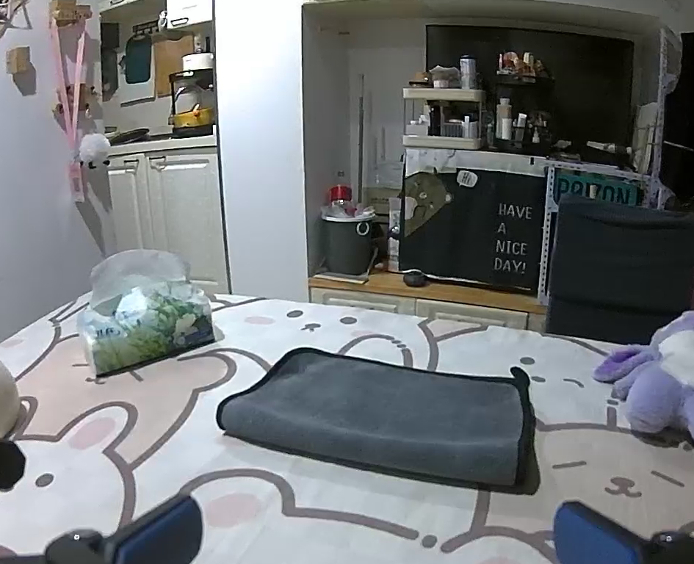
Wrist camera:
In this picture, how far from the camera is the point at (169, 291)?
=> 71 centimeters
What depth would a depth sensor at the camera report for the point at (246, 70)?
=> 229 centimeters
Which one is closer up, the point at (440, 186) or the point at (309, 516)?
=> The point at (309, 516)
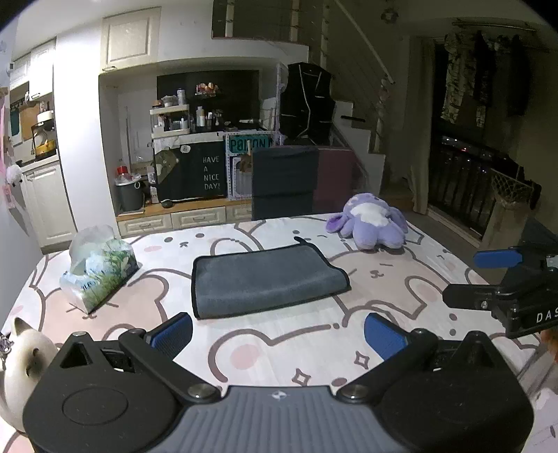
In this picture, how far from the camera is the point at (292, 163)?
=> 132 centimeters
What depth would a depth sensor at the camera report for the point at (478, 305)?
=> 14 centimeters
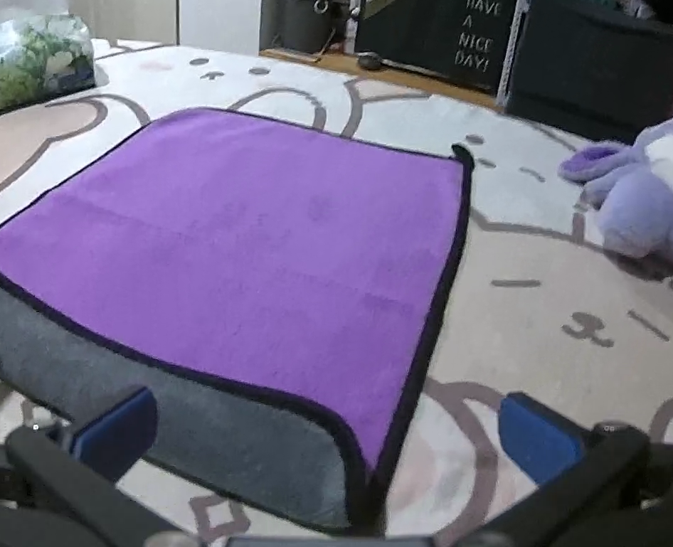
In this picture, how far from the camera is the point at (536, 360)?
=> 29 centimeters
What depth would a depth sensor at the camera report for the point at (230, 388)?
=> 23 centimeters
